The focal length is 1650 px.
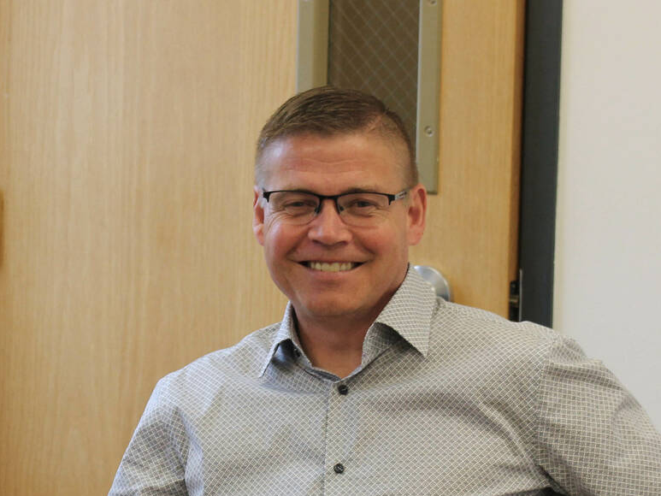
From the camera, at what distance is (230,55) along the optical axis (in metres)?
2.70

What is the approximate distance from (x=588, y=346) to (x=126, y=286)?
0.78 m

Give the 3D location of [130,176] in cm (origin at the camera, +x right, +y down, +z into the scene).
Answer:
(-34, -12, 277)

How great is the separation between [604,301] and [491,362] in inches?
28.6

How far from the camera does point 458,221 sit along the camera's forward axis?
2.57 metres

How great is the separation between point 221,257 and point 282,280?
2.85ft

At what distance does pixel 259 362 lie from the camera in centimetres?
191

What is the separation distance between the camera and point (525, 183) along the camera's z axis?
2553 mm

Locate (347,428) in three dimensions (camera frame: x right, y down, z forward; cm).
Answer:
(2, 20, 184)

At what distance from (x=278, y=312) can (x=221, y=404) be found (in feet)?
2.62

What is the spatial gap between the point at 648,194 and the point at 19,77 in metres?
1.09

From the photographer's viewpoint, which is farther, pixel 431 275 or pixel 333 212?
pixel 431 275

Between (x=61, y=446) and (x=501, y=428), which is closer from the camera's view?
(x=501, y=428)

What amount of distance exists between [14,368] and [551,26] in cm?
109

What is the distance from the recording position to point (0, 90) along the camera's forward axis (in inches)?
113

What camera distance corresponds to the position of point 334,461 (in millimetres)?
1824

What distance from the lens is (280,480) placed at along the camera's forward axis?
1.84 m

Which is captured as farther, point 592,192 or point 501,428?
point 592,192

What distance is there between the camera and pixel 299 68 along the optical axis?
2.64 metres

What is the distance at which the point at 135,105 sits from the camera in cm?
276

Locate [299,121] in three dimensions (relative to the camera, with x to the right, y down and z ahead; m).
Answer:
(-0.03, -0.14, 1.84)
